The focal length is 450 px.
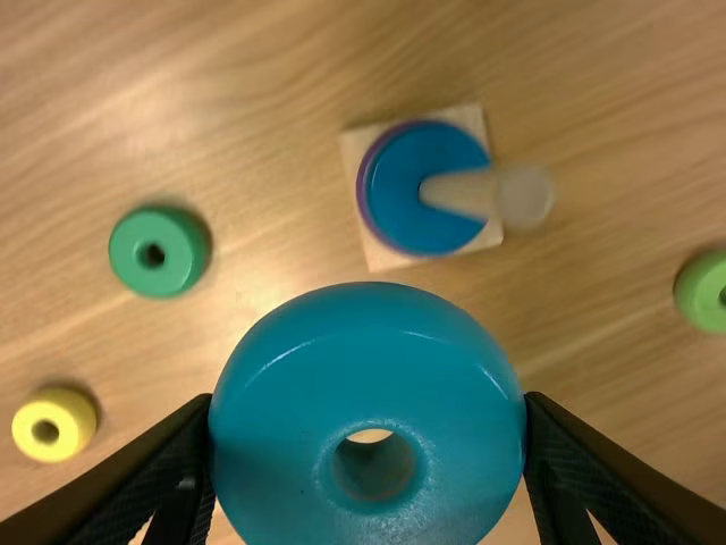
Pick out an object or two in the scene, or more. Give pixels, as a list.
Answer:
- peg (459, 193)
- light blue ring (296, 387)
- dark green ring (183, 261)
- yellow ring (74, 429)

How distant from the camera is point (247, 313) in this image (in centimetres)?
29.5

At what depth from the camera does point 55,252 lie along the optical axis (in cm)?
28.4

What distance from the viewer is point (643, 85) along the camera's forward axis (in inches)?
10.63

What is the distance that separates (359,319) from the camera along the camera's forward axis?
0.258 ft

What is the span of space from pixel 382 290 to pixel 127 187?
250mm

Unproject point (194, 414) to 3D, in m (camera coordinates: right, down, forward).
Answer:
(-0.029, 0.025, 0.075)

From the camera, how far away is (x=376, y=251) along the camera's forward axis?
0.268 meters

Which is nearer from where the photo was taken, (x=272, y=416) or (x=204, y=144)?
(x=272, y=416)

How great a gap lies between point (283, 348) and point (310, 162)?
21.4 centimetres

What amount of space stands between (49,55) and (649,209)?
15.06 inches

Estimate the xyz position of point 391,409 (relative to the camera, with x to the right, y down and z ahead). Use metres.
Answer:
(0.005, 0.026, 0.081)

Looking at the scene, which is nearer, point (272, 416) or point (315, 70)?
point (272, 416)

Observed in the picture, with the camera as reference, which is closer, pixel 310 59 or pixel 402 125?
pixel 402 125

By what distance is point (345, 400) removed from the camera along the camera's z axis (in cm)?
8.0

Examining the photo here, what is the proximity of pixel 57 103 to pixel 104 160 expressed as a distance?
0.136 feet

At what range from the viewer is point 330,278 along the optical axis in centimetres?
29.1

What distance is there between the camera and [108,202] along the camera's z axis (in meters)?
0.279
